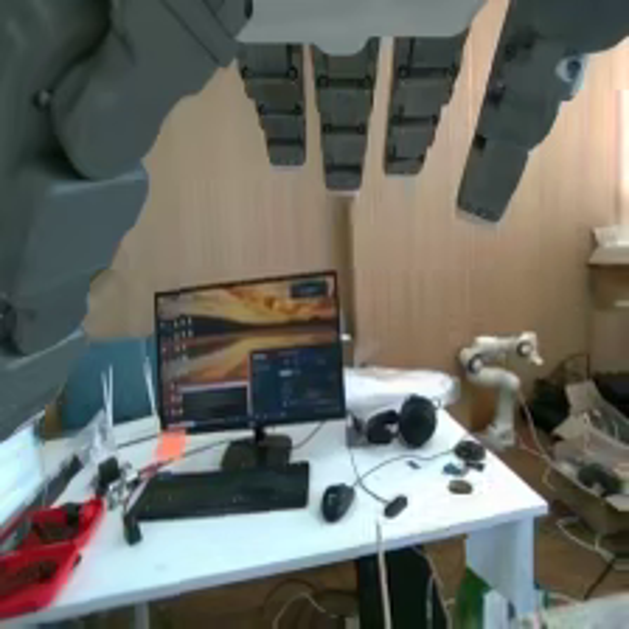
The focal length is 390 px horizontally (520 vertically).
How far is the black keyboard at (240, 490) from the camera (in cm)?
97.4
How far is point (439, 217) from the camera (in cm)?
264.4
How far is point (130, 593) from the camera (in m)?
0.717
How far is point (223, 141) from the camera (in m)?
2.584
